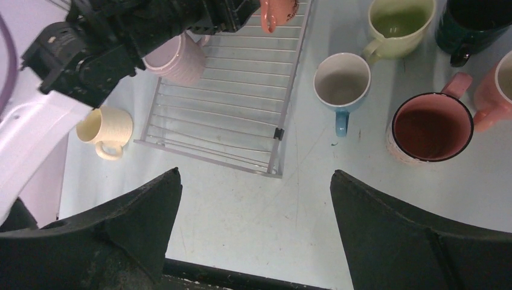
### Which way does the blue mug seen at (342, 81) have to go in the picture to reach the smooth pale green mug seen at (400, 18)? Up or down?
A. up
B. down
A

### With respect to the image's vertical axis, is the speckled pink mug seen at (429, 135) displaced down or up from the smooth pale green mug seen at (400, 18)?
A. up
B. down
B

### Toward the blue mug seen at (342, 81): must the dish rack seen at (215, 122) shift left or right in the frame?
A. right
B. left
A

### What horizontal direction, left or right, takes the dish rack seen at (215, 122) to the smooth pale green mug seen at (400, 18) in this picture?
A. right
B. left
A

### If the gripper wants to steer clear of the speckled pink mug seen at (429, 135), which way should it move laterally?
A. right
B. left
B

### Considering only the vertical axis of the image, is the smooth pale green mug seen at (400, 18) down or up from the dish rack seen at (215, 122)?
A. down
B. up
B

